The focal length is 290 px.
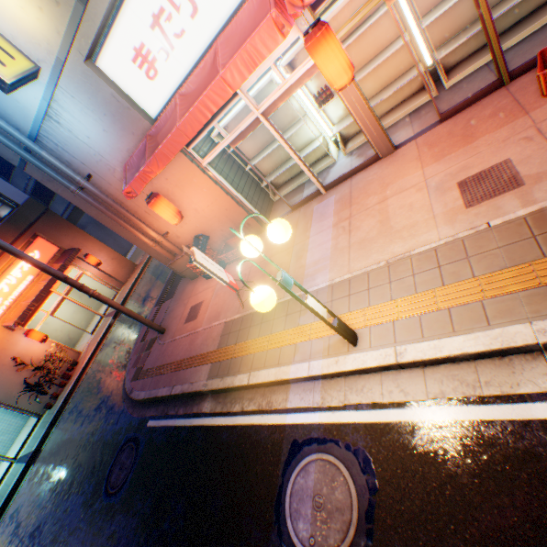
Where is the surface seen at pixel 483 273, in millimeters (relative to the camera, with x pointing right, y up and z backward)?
(2521, 5, -3550)

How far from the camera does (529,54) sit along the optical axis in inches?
205

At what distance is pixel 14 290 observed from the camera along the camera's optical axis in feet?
48.1

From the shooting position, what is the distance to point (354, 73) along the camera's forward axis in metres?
6.86

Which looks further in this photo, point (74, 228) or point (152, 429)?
point (74, 228)

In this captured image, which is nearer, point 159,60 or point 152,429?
point 159,60

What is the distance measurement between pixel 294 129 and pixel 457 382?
6.79 metres

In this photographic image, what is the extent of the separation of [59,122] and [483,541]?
10.2 m

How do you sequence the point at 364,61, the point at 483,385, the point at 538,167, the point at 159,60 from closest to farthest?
the point at 483,385 < the point at 538,167 < the point at 159,60 < the point at 364,61

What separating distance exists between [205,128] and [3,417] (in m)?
18.6

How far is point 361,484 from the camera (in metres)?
3.34

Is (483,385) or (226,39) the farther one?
(226,39)

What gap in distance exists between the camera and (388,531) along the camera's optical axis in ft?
9.61

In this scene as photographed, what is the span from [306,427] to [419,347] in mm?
1965

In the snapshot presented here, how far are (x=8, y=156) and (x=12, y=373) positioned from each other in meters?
11.0

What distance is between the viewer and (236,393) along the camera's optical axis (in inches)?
224

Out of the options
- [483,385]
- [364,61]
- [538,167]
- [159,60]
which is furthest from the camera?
[364,61]

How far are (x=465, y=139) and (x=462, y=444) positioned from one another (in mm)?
4763

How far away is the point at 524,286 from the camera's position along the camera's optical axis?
315 centimetres

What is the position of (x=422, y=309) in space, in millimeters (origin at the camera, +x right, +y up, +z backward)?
(1927, -470, -3809)

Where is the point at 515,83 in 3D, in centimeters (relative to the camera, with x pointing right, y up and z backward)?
(409, 320, -501)

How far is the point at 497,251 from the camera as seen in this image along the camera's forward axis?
11.7ft

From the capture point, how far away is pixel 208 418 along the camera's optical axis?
5852 mm
